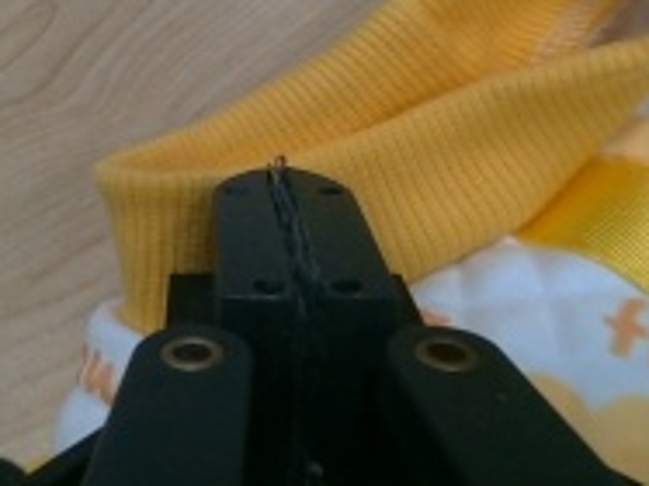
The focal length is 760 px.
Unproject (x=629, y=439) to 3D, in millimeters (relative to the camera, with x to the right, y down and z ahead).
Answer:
(35, 23, 97)

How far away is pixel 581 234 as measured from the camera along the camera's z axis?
10.6cm

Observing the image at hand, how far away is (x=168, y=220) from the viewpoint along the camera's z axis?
10.0 cm

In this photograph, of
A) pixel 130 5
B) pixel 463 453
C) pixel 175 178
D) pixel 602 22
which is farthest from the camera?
pixel 130 5

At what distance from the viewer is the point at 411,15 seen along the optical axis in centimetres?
11.3

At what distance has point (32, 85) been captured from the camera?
13.7 cm

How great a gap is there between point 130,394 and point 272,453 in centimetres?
2.2

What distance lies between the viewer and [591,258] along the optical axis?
10.5 cm

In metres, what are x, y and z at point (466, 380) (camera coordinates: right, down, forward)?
(0.012, 0.012, 0.071)

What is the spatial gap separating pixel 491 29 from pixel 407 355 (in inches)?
2.67

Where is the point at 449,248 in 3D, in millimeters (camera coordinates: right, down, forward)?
(16, 1, 105)

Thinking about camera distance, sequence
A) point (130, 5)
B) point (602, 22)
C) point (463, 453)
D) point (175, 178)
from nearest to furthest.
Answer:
point (463, 453), point (175, 178), point (602, 22), point (130, 5)

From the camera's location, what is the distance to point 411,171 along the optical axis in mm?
103

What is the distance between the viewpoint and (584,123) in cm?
10.6

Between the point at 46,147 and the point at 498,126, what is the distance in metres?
0.079

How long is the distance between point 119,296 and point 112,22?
0.061 metres

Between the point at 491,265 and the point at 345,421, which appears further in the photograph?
the point at 491,265

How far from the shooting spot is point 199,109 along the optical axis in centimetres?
13.5

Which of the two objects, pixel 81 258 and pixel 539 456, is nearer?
pixel 539 456

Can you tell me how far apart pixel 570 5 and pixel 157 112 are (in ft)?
0.234

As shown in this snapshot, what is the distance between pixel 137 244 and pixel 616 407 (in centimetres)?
6.3

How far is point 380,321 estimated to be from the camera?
3.10 inches

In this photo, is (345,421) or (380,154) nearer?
(345,421)
